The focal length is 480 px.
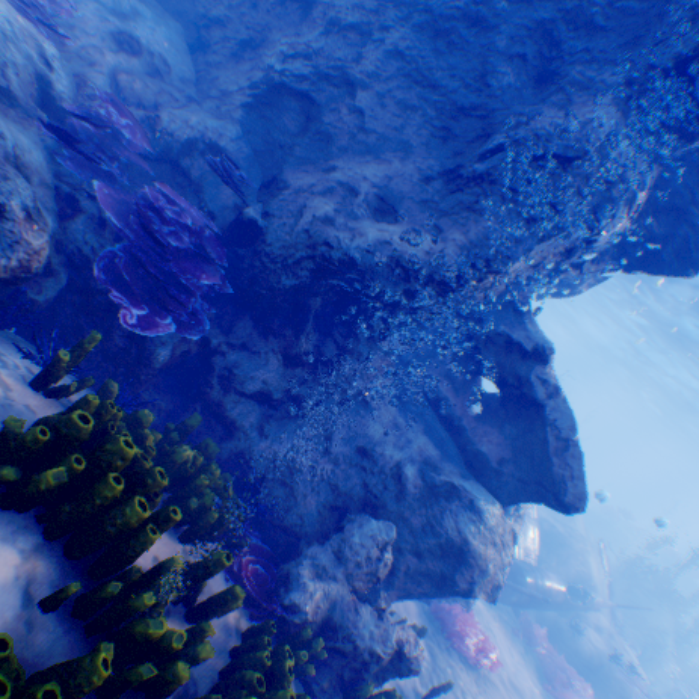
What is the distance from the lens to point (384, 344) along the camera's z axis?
7305mm

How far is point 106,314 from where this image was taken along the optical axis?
5761mm

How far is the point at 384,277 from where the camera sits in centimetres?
614

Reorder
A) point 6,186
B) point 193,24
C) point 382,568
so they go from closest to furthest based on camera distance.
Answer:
1. point 6,186
2. point 382,568
3. point 193,24

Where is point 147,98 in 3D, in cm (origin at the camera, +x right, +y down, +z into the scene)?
(-351, -431, 838)

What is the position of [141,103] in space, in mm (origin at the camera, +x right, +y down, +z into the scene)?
(-3596, -4209, 8336)

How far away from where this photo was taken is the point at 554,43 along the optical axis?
6.89m

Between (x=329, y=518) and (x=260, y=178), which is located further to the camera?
(x=260, y=178)

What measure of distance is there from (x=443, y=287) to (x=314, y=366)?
213 centimetres

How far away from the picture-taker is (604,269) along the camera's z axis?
8039 mm

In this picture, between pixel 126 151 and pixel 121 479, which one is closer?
pixel 121 479

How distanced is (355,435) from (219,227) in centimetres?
367

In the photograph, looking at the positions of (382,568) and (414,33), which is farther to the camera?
(414,33)

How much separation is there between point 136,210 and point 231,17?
16.4 feet

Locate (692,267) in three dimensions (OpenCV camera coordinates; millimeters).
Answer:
(5122, -1204, 7523)

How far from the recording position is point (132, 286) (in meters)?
5.49

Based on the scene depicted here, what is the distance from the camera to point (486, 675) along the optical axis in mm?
10210

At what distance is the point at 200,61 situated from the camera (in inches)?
363

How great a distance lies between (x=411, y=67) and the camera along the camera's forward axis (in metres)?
7.35

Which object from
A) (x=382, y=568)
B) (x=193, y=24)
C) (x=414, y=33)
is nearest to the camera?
(x=382, y=568)

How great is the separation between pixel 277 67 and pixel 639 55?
5.01 m

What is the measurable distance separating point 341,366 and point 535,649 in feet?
42.6

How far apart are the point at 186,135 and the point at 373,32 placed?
3.26m
